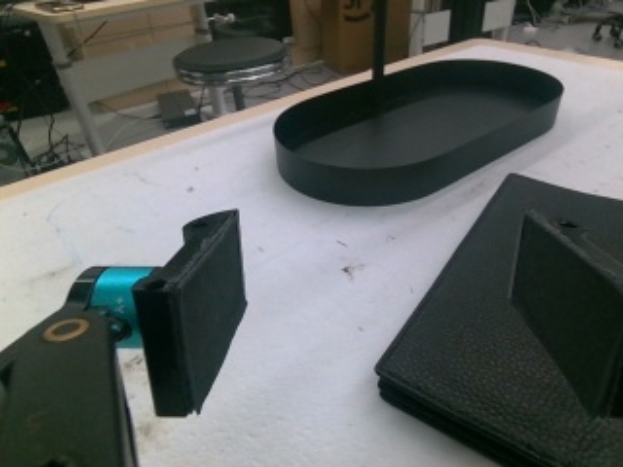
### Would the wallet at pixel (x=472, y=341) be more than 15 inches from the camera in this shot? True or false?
false

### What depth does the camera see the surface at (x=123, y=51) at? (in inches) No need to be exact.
65

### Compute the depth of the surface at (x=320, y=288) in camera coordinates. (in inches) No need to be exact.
9

